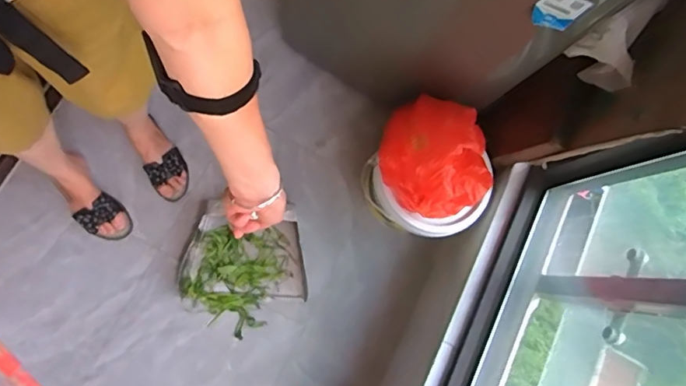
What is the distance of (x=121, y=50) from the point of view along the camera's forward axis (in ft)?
2.246

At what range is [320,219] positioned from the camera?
4.365 feet

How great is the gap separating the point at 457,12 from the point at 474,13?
0.043 meters

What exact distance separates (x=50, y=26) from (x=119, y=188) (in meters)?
0.742

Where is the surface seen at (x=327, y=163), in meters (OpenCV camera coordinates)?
(-0.042, -0.081, 1.345)

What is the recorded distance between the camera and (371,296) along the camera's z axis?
1.302 metres

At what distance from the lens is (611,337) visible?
0.897 meters

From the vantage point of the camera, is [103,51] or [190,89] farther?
[103,51]

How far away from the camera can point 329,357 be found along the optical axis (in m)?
1.277

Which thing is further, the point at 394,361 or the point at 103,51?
the point at 394,361

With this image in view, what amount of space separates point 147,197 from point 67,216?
201 mm

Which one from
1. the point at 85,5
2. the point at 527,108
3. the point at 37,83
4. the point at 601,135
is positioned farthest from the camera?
the point at 527,108

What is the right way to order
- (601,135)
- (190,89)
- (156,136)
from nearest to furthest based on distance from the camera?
1. (190,89)
2. (601,135)
3. (156,136)

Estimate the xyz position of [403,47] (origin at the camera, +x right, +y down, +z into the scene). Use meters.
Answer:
(0.159, -0.386, 1.330)

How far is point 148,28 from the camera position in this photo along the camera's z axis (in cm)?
36.8

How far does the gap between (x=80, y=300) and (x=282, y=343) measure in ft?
1.599

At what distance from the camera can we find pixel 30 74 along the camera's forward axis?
2.488 feet

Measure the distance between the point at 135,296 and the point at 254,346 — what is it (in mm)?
308

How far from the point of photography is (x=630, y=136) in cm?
80.0

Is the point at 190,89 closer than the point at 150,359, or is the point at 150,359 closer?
the point at 190,89

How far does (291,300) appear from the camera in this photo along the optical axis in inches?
50.15

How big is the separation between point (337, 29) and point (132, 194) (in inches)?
27.16

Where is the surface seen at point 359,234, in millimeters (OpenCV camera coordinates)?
(42, 105, 1323)
